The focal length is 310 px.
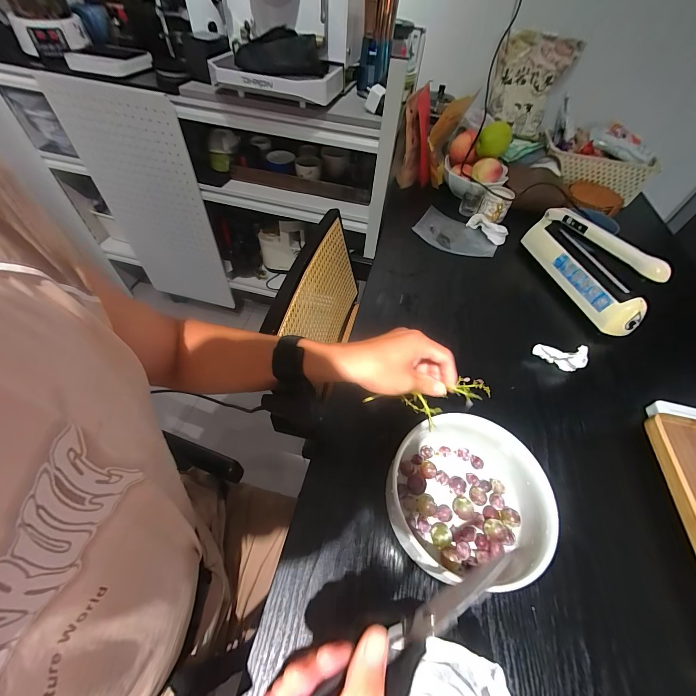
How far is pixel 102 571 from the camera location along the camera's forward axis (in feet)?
0.710

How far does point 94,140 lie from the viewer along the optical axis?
0.920m

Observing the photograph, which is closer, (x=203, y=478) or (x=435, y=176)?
(x=203, y=478)

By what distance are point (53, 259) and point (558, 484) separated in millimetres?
592

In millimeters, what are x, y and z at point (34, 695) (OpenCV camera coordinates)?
(-180, 199, 176)

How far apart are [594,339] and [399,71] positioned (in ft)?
2.256

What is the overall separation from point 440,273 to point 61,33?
46.75 inches

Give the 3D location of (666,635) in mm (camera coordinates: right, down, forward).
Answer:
(328, 296, 316)

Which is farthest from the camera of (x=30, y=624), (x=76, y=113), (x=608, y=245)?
(x=76, y=113)

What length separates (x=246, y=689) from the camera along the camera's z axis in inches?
11.19

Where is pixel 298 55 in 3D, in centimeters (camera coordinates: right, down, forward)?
(-10.9, -65.2, 68.5)

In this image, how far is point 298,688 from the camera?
19.0 cm

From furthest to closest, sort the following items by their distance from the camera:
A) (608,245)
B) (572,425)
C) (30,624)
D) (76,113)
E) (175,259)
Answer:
(175,259) → (76,113) → (608,245) → (572,425) → (30,624)

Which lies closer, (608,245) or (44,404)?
(44,404)

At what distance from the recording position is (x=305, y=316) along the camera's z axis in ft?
1.998

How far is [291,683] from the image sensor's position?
0.625 feet

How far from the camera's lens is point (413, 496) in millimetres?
378

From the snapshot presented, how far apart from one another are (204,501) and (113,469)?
0.293 metres

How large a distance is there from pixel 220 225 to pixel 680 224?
1.645 metres

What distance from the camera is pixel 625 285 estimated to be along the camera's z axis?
1.836 feet

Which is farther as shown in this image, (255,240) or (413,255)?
(255,240)

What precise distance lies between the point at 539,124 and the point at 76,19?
4.383ft

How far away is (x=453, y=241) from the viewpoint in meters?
0.772
